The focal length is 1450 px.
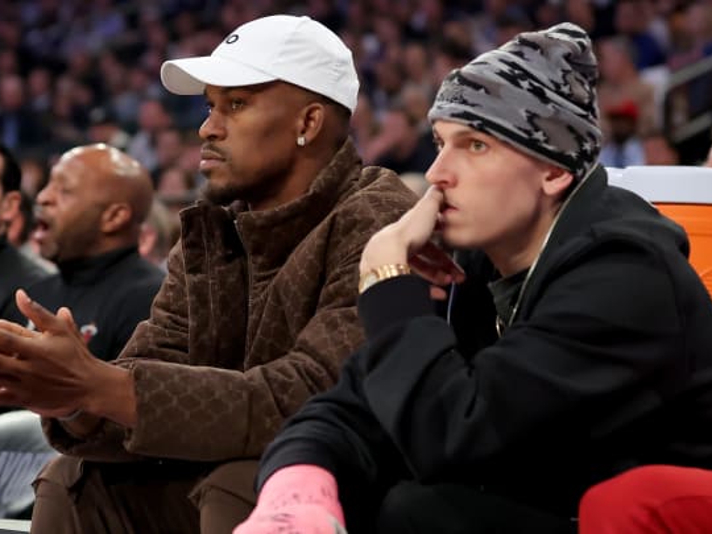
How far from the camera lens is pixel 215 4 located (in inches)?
554

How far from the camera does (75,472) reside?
292 cm

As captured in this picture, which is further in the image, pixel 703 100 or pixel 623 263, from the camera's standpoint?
pixel 703 100

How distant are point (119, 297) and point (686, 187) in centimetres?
258

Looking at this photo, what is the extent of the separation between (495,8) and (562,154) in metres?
8.81

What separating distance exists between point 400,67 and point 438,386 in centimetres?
900

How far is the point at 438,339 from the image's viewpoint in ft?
6.60

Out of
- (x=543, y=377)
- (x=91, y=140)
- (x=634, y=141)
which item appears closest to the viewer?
(x=543, y=377)

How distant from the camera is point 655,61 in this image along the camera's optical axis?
936 centimetres

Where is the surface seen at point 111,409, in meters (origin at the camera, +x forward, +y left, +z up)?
(2.54, 0.43, -0.25)

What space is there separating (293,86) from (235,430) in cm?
76

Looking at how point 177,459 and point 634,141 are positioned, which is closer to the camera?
point 177,459

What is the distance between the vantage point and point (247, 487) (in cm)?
260

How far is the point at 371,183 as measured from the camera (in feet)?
9.72

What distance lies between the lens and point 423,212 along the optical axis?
2.20 meters

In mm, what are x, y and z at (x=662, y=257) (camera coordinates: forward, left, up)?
(2027, -431, 13)

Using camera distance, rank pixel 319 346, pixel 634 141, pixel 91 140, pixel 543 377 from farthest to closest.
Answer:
pixel 91 140, pixel 634 141, pixel 319 346, pixel 543 377

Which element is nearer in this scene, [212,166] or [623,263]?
[623,263]

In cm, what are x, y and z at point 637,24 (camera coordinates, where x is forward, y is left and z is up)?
(953, -186, 160)

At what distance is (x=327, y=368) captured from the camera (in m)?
2.65

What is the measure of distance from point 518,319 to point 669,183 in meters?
1.02

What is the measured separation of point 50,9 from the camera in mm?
15531

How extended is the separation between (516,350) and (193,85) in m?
1.34
